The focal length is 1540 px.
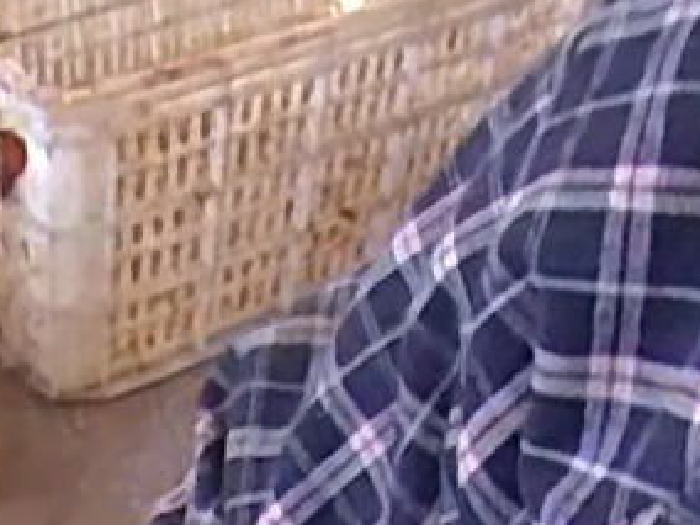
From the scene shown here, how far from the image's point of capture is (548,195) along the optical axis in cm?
26.9

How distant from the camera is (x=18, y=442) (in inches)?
42.71

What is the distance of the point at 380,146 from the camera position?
46.36 inches

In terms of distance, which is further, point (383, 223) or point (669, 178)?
point (383, 223)

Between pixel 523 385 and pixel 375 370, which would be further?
pixel 375 370

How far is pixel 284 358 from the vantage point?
404mm

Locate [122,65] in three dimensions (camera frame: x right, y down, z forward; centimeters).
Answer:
(-21.6, -18.8, 145.2)

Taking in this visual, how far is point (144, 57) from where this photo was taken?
1467mm

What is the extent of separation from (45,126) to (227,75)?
0.447 feet

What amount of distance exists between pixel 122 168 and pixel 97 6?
1.450 feet

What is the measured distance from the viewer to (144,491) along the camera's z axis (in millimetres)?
1091

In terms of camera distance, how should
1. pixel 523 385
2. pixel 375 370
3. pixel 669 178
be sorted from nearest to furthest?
1. pixel 669 178
2. pixel 523 385
3. pixel 375 370

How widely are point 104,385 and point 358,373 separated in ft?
2.652

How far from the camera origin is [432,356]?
0.321 meters

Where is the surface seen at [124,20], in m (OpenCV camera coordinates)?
(-0.210, -0.225, 1.422)

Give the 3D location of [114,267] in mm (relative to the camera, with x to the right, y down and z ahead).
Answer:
(-165, 3, 1069)

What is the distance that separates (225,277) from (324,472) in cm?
80.2

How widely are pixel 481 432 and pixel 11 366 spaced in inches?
34.89

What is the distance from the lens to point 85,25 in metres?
1.394

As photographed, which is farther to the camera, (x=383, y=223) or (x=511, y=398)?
(x=383, y=223)

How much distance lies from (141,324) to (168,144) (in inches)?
6.56

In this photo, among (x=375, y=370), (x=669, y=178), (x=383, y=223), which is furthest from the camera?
(x=383, y=223)

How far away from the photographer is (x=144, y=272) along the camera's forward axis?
109.2cm
